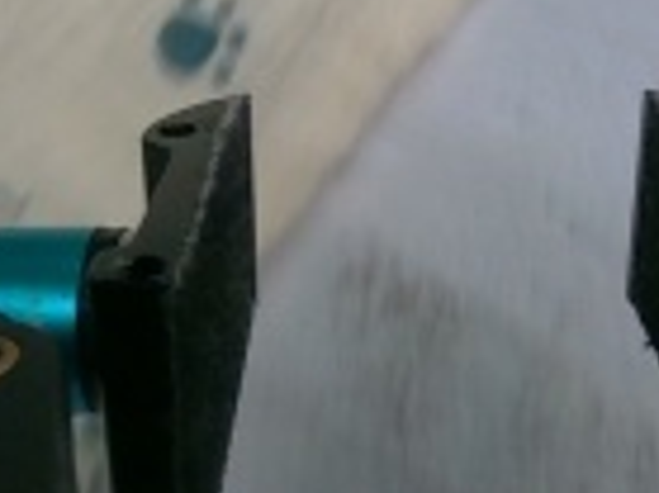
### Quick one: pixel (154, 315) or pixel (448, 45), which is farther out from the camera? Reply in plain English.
Pixel (448, 45) lies farther out.

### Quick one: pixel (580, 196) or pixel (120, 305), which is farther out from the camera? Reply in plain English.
Pixel (580, 196) lies farther out.

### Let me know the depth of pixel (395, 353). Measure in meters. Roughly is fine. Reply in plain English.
Maybe 0.13 metres.

